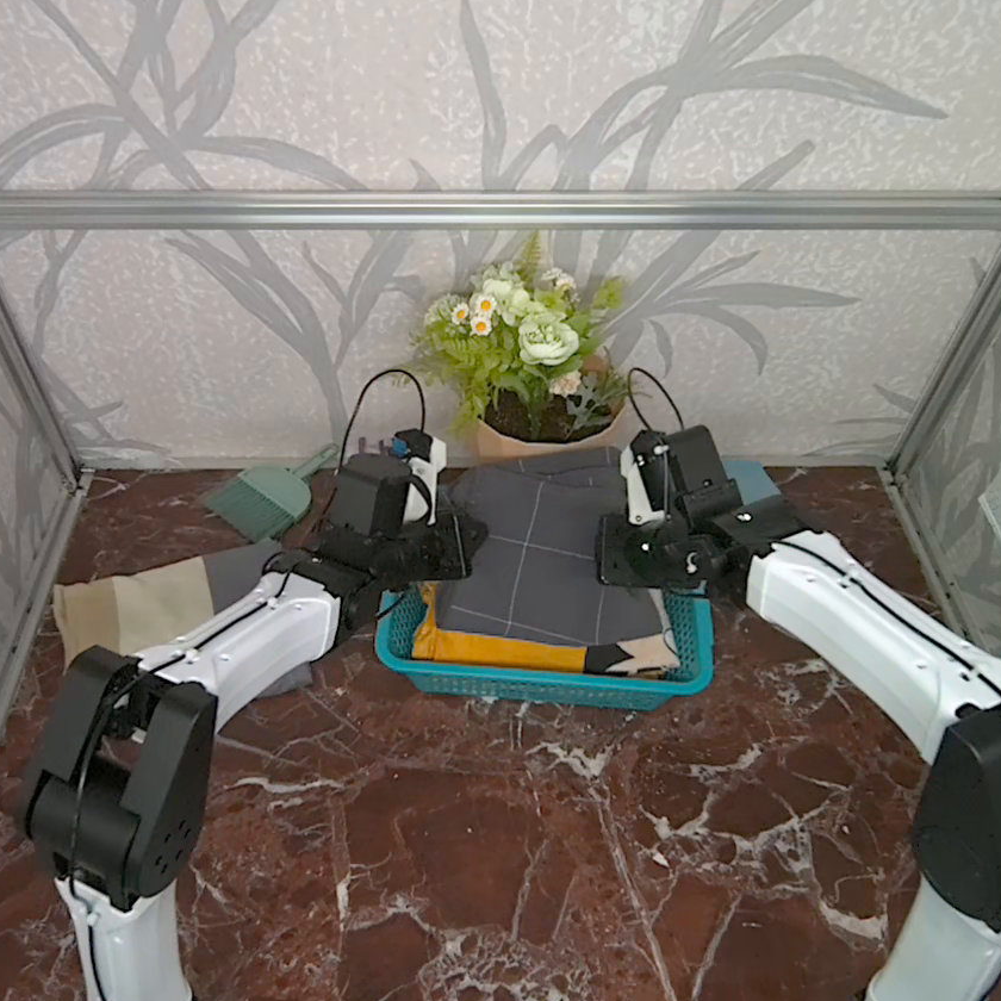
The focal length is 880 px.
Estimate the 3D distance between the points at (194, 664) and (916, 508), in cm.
108.1
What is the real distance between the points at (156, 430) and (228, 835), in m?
0.592
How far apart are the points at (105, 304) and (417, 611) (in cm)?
53.9
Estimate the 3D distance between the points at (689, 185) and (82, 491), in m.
0.883
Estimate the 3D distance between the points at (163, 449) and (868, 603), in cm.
98.5
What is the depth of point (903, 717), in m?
0.533
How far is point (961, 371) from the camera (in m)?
1.117
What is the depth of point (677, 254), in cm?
103.7
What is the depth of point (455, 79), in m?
0.881
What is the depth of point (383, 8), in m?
0.835
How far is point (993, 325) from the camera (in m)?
1.063
